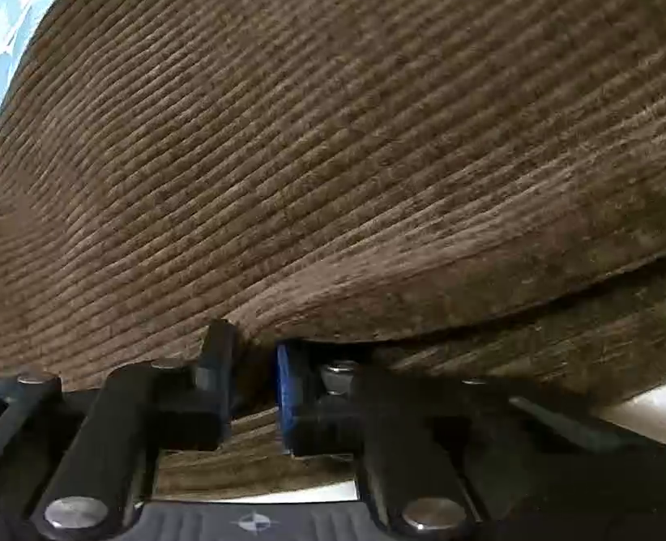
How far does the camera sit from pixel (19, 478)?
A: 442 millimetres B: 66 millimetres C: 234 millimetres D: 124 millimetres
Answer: B
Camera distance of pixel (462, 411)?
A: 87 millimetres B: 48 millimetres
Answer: A
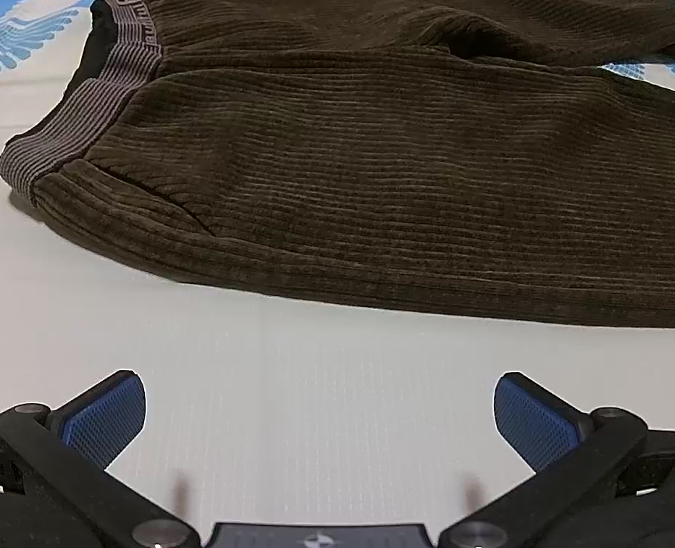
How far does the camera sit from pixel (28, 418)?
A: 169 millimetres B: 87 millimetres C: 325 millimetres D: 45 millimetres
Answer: B
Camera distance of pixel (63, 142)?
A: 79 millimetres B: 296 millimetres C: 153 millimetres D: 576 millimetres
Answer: B
